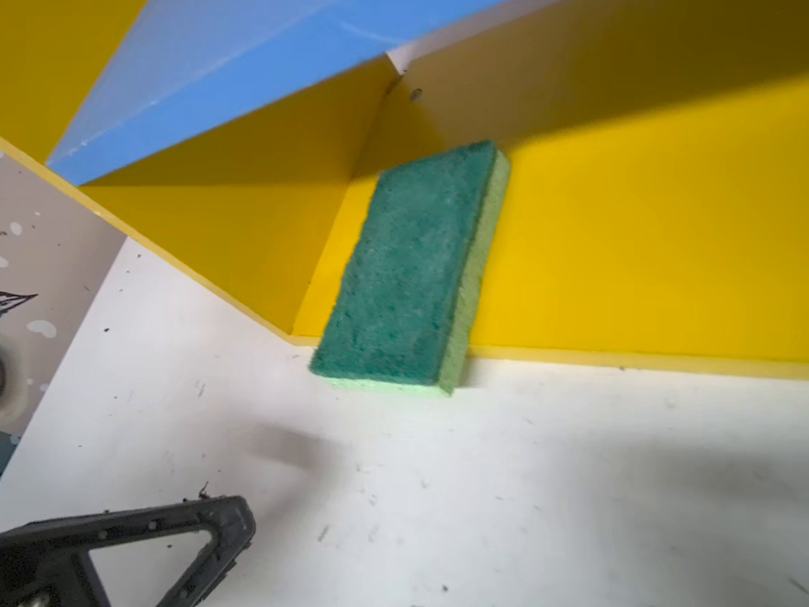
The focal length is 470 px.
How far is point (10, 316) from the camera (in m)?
0.520
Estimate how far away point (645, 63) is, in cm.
21.0
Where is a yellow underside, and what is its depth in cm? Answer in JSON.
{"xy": [791, 131], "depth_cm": 16.3}
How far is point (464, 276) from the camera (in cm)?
20.3
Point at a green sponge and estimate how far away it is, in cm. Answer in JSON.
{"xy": [397, 333], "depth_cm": 20.3}
